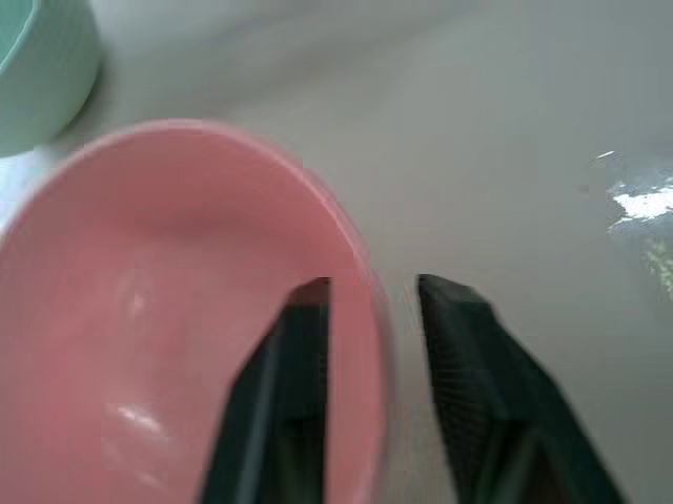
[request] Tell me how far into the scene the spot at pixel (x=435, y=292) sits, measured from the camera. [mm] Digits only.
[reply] 87
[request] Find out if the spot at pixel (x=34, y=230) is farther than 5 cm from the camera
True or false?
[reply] True
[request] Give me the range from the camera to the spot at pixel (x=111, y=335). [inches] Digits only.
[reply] 5.9
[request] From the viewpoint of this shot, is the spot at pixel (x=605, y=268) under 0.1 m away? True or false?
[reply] False
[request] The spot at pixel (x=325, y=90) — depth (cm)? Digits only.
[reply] 18.0
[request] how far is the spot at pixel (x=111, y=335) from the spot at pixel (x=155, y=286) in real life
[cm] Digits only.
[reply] 2.4
